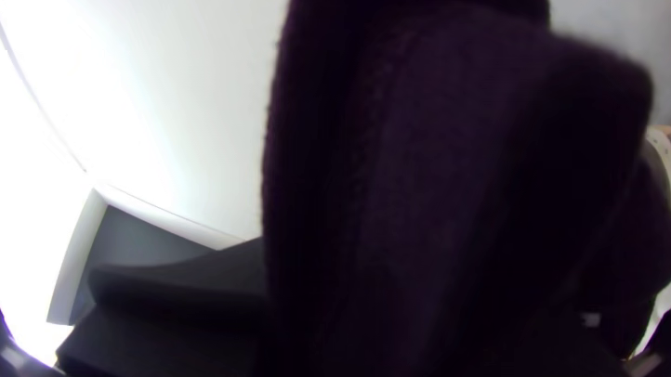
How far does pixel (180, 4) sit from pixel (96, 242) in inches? It comes to 73.3 in.
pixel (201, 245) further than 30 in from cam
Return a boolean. true
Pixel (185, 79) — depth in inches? About 20.7 in from the camera.
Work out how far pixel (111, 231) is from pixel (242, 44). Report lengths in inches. Roughly 70.9 in.
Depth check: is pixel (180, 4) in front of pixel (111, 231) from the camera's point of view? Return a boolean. true
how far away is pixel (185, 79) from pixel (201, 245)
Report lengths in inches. Approximately 58.7 in.
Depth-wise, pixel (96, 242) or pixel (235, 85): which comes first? Should be pixel (235, 85).
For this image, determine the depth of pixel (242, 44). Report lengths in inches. It's about 17.0 in away.
